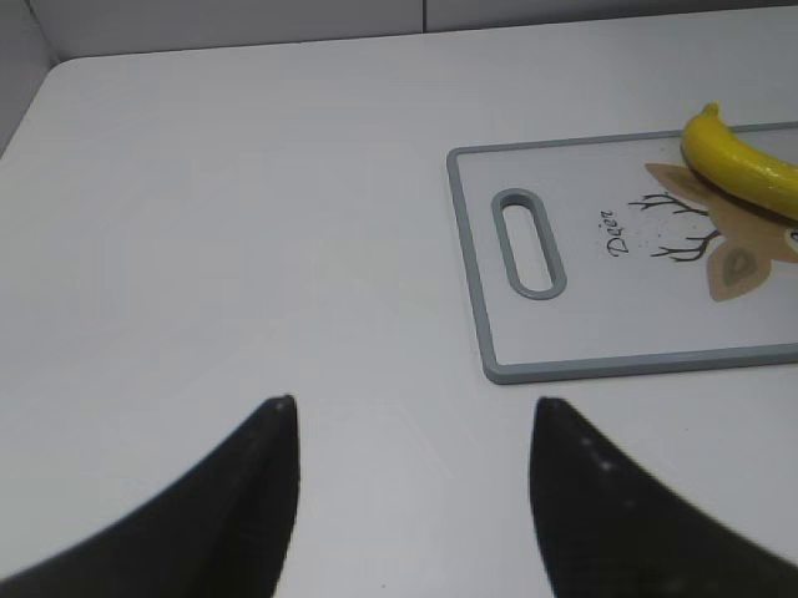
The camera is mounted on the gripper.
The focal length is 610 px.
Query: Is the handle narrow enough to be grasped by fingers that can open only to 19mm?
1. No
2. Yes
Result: 1
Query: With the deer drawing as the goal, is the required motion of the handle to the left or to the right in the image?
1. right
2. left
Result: 1
